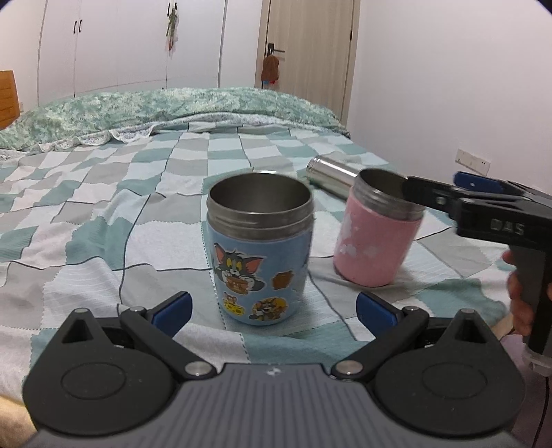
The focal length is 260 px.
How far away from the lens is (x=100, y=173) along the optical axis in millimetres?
487

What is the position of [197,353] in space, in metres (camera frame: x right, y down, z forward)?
(-0.058, 0.093, 0.173)

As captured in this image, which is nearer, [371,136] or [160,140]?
[160,140]

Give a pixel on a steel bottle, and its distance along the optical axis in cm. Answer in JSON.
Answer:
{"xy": [331, 175], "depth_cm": 46.9}

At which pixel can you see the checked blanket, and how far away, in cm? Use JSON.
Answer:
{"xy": [103, 241], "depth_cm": 27.1}

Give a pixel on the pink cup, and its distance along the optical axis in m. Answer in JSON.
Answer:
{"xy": [377, 234], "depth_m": 0.226}

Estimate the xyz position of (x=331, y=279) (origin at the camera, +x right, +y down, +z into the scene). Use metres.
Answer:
(0.061, 0.053, 0.271)

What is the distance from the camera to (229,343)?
17.4cm

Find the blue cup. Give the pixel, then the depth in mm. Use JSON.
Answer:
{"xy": [260, 251], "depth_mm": 165}

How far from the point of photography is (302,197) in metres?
0.200

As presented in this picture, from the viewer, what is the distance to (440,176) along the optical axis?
142.1cm

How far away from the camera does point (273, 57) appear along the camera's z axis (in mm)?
1803

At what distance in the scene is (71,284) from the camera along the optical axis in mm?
198

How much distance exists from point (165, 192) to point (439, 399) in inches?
18.12

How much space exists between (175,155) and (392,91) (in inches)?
73.68

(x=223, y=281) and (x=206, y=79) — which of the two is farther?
(x=206, y=79)

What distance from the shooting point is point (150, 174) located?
49.0 cm

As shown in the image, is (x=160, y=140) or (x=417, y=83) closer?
(x=160, y=140)

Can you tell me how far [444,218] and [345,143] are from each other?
495 millimetres

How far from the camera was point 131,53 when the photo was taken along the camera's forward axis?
1465mm

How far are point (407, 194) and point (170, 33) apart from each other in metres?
2.203
